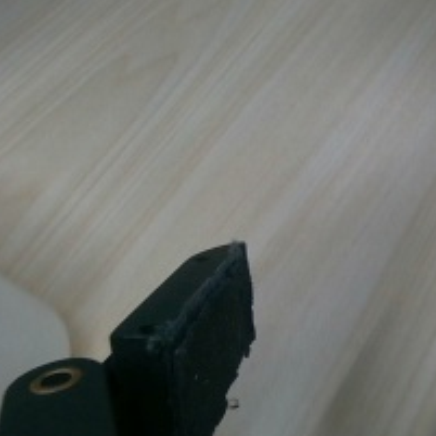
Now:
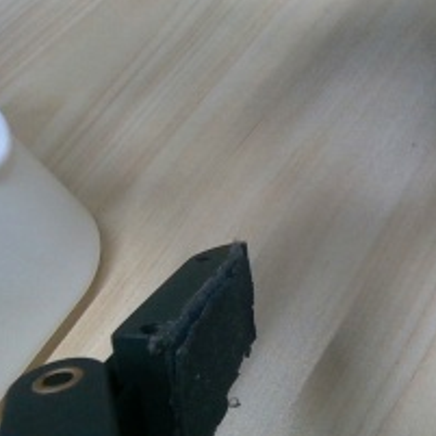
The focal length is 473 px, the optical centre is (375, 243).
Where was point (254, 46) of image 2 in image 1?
[234, 129]
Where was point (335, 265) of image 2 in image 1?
[308, 366]
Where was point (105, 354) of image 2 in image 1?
out of view
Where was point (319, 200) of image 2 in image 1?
[295, 295]
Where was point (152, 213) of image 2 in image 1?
[127, 308]
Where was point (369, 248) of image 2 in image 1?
[344, 347]
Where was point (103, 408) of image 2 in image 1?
on the gripper
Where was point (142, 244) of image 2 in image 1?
hidden
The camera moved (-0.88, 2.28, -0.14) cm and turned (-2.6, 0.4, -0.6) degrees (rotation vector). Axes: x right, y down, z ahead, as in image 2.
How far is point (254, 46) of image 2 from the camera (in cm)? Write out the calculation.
Same point in image 1: (234, 129)
Lens distortion: small
Corrected for the turn = (234, 129) rotated by (2.6, -0.4, 0.6) degrees = (230, 104)
Disparity in y = 104 − 46 = 58 px
Pixels from centre = 104 − 243 = -139 px
Depth = (focal length × move down − pixels from centre × move ahead) / disparity = (473 × 2.28 − (-139) × (-0.14)) / 58 = (1078.44 − 19.46) / 58 = 1058.98 / 58 = 18.3 cm
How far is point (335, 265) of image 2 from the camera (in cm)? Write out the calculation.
Same point in image 1: (308, 366)
Lens distortion: small
Corrected for the turn = (308, 366) rotated by (2.6, -0.4, 0.6) degrees = (304, 343)
Disparity in y = 343 − 265 = 78 px
Pixels from centre = 343 − 243 = 100 px
Depth = (focal length × move down − pixels from centre × move ahead) / disparity = (473 × 2.28 − 100 × (-0.14)) / 78 = (1078.44 − (-14)) / 78 = 1092.44 / 78 = 14.0 cm
